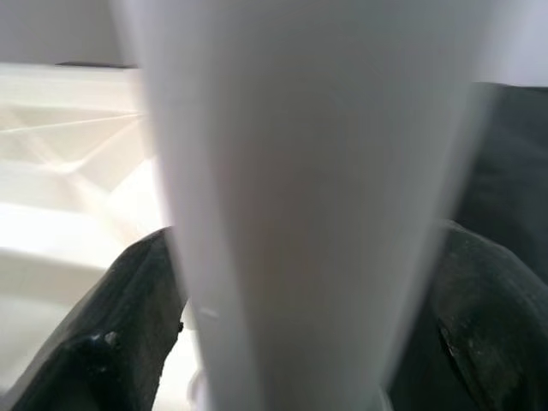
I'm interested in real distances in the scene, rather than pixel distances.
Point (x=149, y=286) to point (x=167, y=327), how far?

1.7 cm

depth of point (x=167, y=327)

7.9 cm

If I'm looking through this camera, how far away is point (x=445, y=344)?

8.6 cm

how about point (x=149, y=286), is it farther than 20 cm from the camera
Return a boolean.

false

